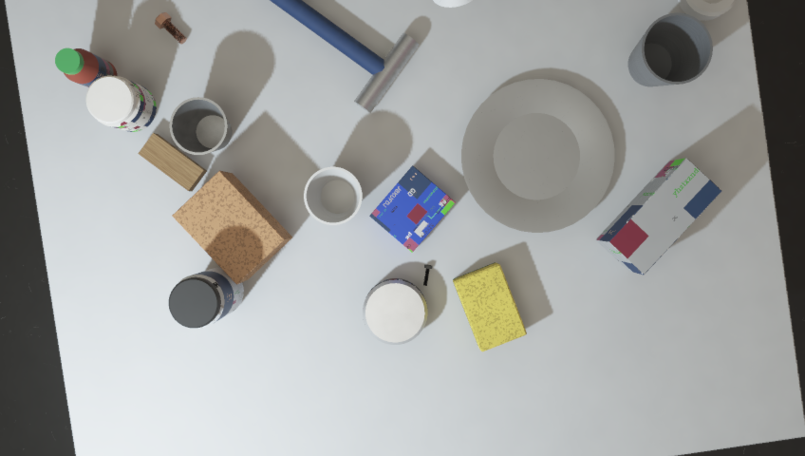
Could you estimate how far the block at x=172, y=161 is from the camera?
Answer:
~114.3 cm
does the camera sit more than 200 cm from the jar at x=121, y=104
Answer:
No
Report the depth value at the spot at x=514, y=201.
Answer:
~115.8 cm
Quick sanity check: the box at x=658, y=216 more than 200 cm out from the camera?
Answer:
No
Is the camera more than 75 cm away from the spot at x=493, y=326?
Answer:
Yes
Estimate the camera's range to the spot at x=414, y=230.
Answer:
~113.9 cm
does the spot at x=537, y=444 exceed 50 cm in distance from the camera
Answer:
Yes
